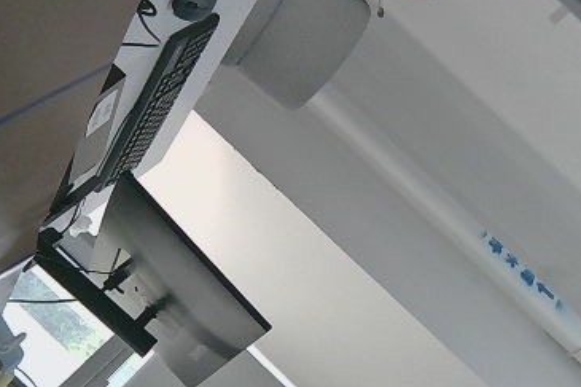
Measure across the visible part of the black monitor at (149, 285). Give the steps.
Actual span ~ 30.8 cm
Endpoints: (99, 233), (224, 364)
Span in the image = sqrt((224 - 99)**2 + (364 - 233)**2) = 181 px
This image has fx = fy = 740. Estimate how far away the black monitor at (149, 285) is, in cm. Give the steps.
Distance = focal length * actual span / span in the image = 740 * 30.8 / 181 = 125.9 cm
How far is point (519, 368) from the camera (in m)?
2.534
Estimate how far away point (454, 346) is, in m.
2.464
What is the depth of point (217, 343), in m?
1.211
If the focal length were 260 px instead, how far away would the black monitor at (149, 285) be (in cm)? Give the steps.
Distance = focal length * actual span / span in the image = 260 * 30.8 / 181 = 44.2 cm
